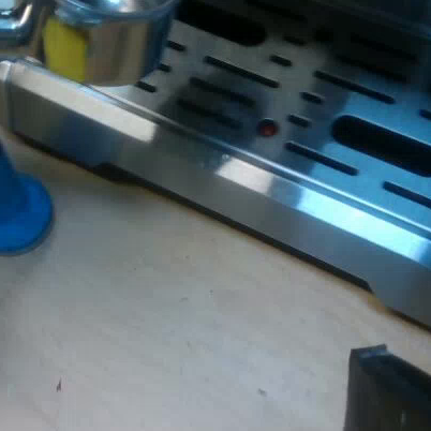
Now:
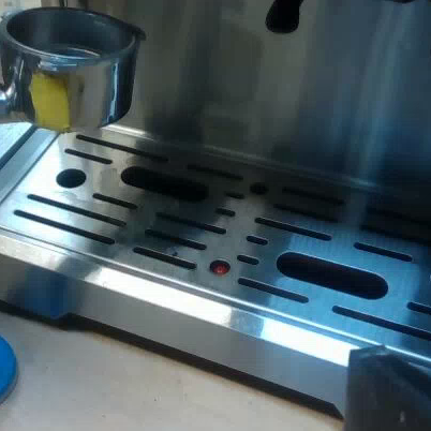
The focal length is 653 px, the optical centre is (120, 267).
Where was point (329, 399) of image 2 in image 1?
[364, 277]
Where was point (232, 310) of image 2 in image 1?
[274, 178]
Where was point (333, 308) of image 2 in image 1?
[383, 183]
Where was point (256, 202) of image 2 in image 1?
[318, 50]
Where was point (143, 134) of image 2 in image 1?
out of view
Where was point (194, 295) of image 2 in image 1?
[236, 158]
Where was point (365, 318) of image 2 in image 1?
[415, 198]
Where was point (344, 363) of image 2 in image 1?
[383, 245]
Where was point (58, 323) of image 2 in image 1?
[96, 170]
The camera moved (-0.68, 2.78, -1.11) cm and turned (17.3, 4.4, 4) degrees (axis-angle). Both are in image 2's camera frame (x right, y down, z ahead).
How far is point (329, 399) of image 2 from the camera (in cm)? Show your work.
In image 1: (364, 277)
Lens distortion: small
With the camera's turn undone = (364, 277) rotated by (-17.3, -4.4, -4) degrees = (325, 462)
Shift in y = 462 - 399 = 63 px
Pixels from centre = 462 - 267 = 195 px
Depth = (focal length × move down - pixels from centre × move ahead) / shift = (653 × 2.78 - 195 × (-1.11)) / 63 = (1815.34 - (-216.45)) / 63 = 2031.79 / 63 = 32.3 cm
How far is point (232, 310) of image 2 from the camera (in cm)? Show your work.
In image 1: (274, 178)
Lens distortion: small
With the camera's turn undone = (274, 178) rotated by (-17.3, -4.4, -4) degrees = (222, 368)
Shift in y = 368 - 310 = 58 px
Pixels from centre = 368 - 267 = 101 px
Depth = (focal length × move down - pixels from centre × move ahead) / shift = (653 × 2.78 - 101 × (-1.11)) / 58 = (1815.34 - (-112.11)) / 58 = 1927.45 / 58 = 33.2 cm
